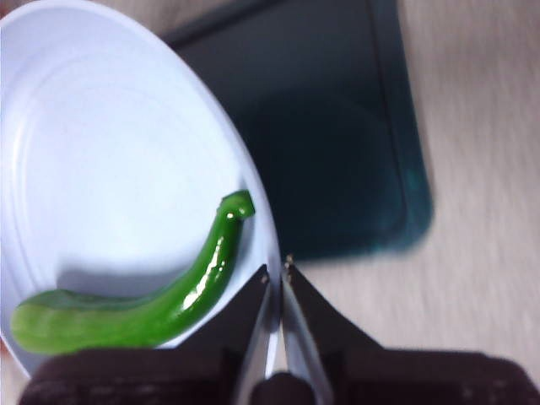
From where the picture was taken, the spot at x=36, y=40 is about 15.4 cm away.
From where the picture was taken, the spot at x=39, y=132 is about 18.4 cm away.
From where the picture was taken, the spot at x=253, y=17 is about 22.3 cm away.
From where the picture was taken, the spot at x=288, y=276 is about 11.8 cm away.
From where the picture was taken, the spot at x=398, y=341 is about 21.0 cm away.
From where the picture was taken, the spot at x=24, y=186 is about 19.7 cm away.
